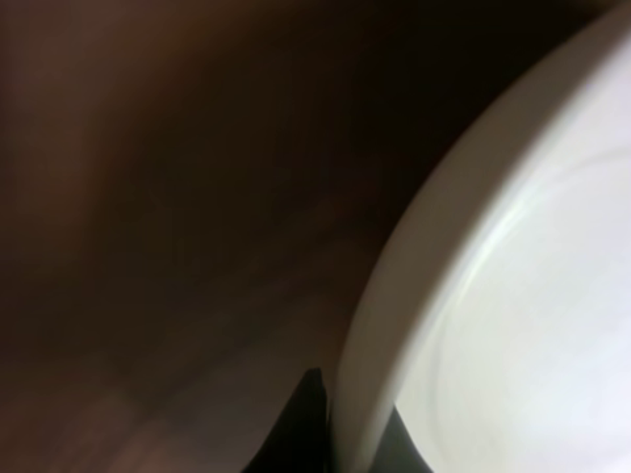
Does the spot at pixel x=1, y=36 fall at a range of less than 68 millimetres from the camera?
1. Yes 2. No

2

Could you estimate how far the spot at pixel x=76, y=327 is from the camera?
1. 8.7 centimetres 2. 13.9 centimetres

2

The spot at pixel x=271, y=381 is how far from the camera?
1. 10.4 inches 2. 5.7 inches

2

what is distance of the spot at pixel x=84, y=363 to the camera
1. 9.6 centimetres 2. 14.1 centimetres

2

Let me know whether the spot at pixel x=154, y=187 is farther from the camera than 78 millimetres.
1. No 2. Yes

2

